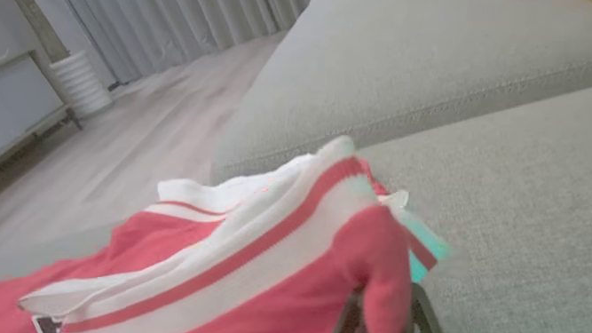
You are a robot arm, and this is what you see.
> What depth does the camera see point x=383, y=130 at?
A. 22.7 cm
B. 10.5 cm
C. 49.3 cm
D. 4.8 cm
C.
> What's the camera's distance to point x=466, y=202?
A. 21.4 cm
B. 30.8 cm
A.
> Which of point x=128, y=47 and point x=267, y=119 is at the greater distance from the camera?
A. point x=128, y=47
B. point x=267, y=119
A.
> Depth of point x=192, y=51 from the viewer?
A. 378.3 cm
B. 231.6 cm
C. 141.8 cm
A.
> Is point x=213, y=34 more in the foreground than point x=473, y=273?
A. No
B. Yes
A.
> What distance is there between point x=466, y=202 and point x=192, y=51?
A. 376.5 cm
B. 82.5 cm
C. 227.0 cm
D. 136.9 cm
A.
